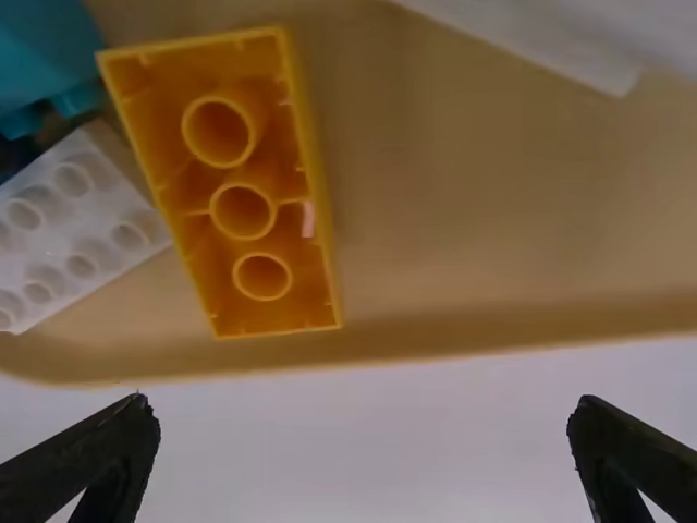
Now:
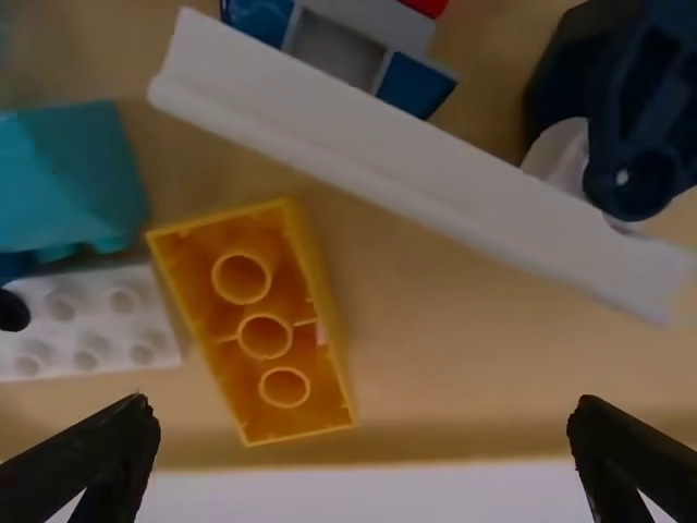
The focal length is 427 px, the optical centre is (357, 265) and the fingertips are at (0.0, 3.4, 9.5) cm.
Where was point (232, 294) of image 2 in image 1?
[206, 154]
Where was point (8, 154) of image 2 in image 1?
out of view
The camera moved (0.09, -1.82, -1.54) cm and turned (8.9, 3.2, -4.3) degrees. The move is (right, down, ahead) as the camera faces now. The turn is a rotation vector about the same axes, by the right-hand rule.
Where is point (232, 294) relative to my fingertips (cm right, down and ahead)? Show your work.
In image 1: (206, 154)
Lens distortion: small
Without the rotation = (206, 154) rotated by (-8.9, -3.2, 4.3) degrees = (190, 209)
Disparity in y = 209 - 294 = -85 px
Pixels from centre = 209 - 265 = -56 px
Depth = (focal length * move down - pixels from centre * move ahead) / disparity = (427 * (-1.82) - (-56) * (-1.54)) / (-85) = (-777.14 - 86.24) / (-85) = -863.38 / (-85) = 10.2 cm
Right of the camera = (x - centre x) * depth / focal length = (232 - 357) * 10.2 / 427 = -3.0 cm
Down from the camera = (y - centre y) * depth / focal length = (294 - 265) * 10.2 / 427 = 0.7 cm
From the fingertips = (right, down, depth) - fingertips = (-3.0, 0.7, 10.2) - (0.0, 3.4, 9.5) = (-3.0, -2.7, 0.7) cm
If I closed now, would that point be between the fingertips? no
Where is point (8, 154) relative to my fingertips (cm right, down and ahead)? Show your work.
In image 1: out of view, so can't triangulate
Estimated depth: about 7.9 cm
Right of the camera = (x - centre x) * depth / focal length = (8 - 357) * 7.9 / 427 = -6.5 cm
Down from the camera = (y - centre y) * depth / focal length = (154 - 265) * 7.9 / 427 = -2.1 cm
From the fingertips = (right, down, depth) - fingertips = (-6.5, -2.1, 7.9) - (0.0, 3.4, 9.5) = (-6.5, -5.5, -1.6) cm
If I closed now, would that point be between the fingertips? no
